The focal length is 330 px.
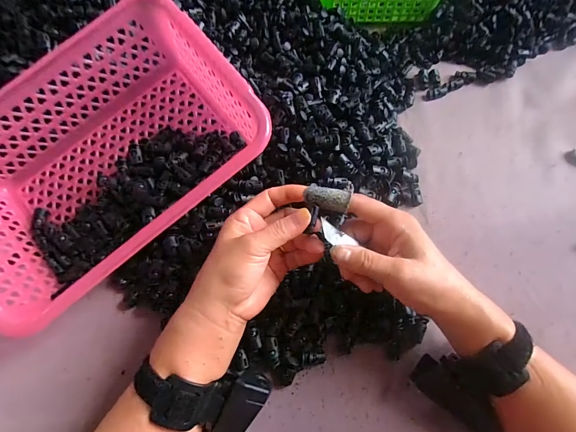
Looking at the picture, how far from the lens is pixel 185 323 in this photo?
27.0cm

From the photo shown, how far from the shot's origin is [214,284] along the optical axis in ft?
0.891

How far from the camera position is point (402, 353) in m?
0.328

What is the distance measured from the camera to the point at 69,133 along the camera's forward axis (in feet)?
1.349

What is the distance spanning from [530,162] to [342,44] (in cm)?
29.4

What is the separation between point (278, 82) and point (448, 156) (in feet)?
0.777

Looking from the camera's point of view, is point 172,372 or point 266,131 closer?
point 172,372

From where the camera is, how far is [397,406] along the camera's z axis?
1.025 ft

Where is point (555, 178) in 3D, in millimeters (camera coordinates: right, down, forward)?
(344, -48, 400)

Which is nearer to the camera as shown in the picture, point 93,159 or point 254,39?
point 93,159

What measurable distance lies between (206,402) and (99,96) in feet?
1.137

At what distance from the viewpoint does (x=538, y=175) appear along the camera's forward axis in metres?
0.403

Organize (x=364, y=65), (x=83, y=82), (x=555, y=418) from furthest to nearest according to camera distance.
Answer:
1. (x=364, y=65)
2. (x=83, y=82)
3. (x=555, y=418)

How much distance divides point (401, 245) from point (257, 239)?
0.390 feet

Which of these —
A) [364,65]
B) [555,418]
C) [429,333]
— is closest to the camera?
[555,418]

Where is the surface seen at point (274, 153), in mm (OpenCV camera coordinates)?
(-14, -74, 394)

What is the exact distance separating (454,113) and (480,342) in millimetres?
315

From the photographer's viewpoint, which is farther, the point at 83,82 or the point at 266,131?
the point at 83,82

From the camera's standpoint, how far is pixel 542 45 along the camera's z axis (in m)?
0.476

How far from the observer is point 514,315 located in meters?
0.339

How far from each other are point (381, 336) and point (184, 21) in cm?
37.2

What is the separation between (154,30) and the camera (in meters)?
0.377

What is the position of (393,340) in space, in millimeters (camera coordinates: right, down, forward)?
(108, 127, 332)
